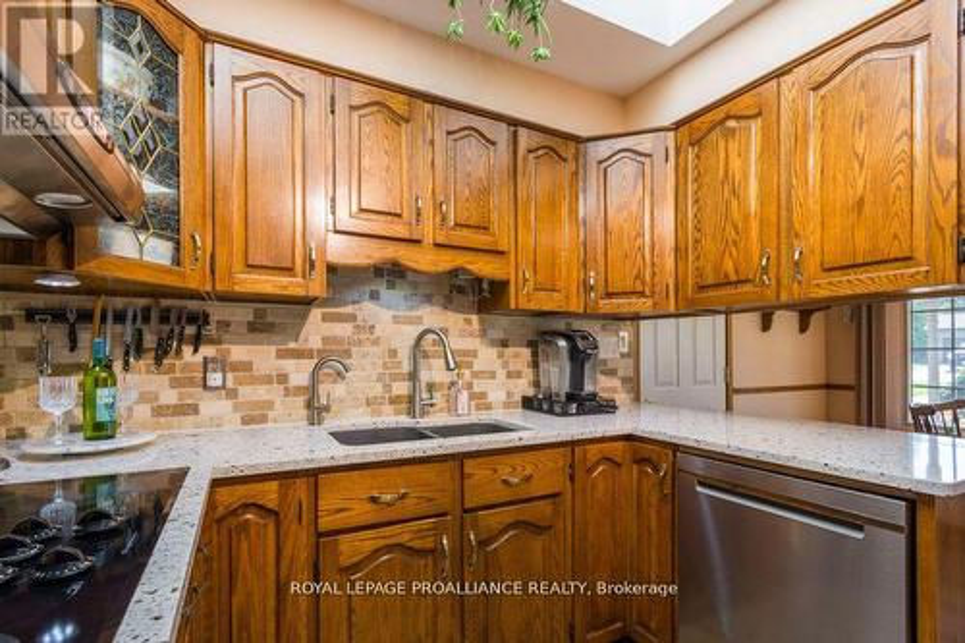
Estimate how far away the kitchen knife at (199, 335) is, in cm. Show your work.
Edge pixels: (203, 311), (194, 354)
Physical size parallel to the image plane ≈ 15.0 cm
Apparent size = √((203 - 194)² + (354 - 311)²) = 44 px
Focal length ≈ 520 px
Distance from the camera = focal length · physical size / apparent size = 520 · 15.0 / 44 = 177.3 cm
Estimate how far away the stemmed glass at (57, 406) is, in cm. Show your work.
Edge pixels: (58, 375), (56, 446)
Physical size parallel to the image plane ≈ 19.7 cm
Apparent size = √((58 - 56)² + (446 - 375)²) = 71 px
Distance from the camera = focal length · physical size / apparent size = 520 · 19.7 / 71 = 144.3 cm
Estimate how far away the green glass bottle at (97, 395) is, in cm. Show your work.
Edge pixels: (100, 337), (99, 440)
Physical size parallel to the image plane ≈ 29.8 cm
Apparent size = √((100 - 99)² + (440 - 337)²) = 103 px
Distance from the camera = focal length · physical size / apparent size = 520 · 29.8 / 103 = 150.4 cm
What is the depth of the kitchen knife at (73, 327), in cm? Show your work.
Edge pixels: (71, 308), (73, 352)
Physical size parallel to the image plane ≈ 13.9 cm
Apparent size = √((73 - 71)² + (352 - 308)²) = 44 px
Distance from the camera = focal length · physical size / apparent size = 520 · 13.9 / 44 = 164.3 cm
